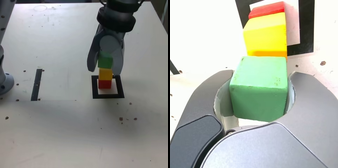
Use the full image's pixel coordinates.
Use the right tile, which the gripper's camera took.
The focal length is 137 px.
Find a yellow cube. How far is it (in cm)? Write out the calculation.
Pixel: (266, 36)
Endpoints: (243, 36), (285, 34)
Span in the image = √((285 − 243)² + (36 − 34)²) = 42 px
Real span ≈ 3.9 cm
Depth = focal length × real span / span in the image = 137 × 3.9 / 42 = 12.7 cm
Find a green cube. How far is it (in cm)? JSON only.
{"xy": [259, 87], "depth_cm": 9.2}
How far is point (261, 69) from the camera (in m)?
0.106
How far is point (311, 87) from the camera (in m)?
0.082
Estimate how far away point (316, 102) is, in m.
0.071
